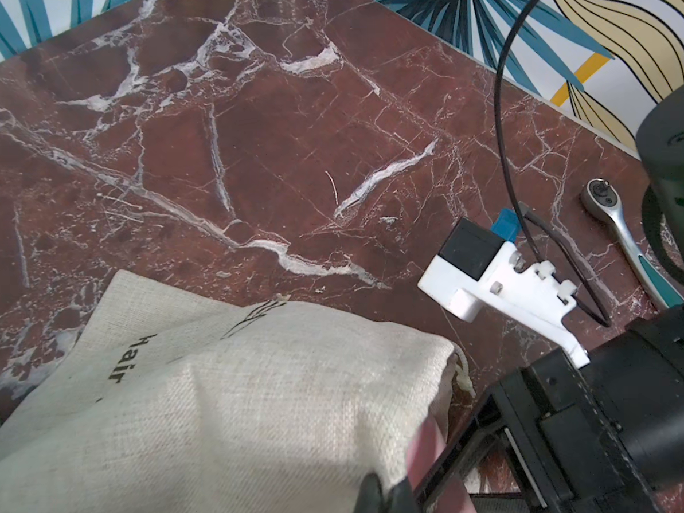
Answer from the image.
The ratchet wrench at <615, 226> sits 0.314 meters from the camera.
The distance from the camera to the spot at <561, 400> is 0.133 meters.
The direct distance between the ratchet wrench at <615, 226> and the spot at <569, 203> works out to 0.042 meters.
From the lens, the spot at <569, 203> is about 0.335 meters away.
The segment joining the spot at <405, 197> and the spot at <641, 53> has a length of 0.292 meters.
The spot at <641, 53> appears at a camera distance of 0.367 meters.
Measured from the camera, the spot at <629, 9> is 0.353 meters away.
